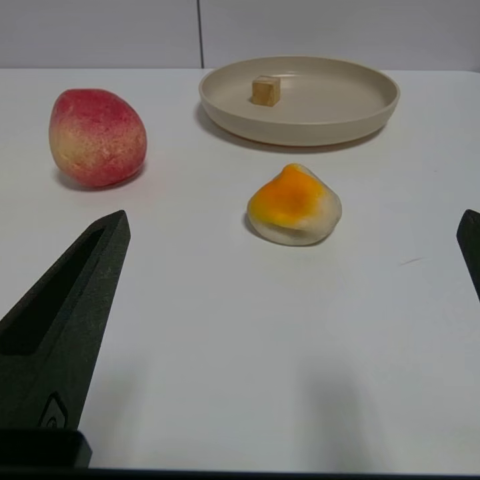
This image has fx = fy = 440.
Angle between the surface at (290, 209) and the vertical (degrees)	34 deg
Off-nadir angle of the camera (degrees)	52 deg
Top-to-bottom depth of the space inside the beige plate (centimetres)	2.9 cm
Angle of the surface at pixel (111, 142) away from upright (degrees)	18 deg
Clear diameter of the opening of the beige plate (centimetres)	20.1 cm
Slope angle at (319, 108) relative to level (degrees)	1 deg
